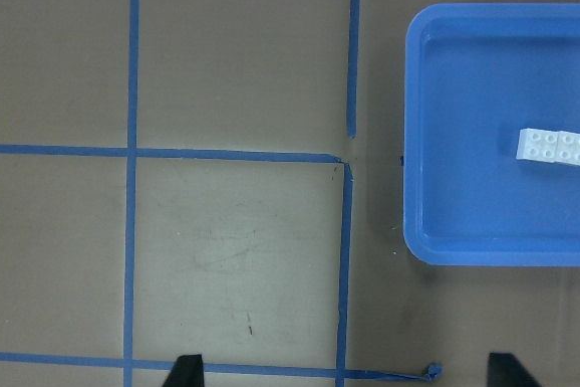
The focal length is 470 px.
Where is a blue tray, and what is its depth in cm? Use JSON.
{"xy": [495, 69], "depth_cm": 49.9}
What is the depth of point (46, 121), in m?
0.519
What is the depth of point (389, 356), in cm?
52.1
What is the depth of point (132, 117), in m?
0.516
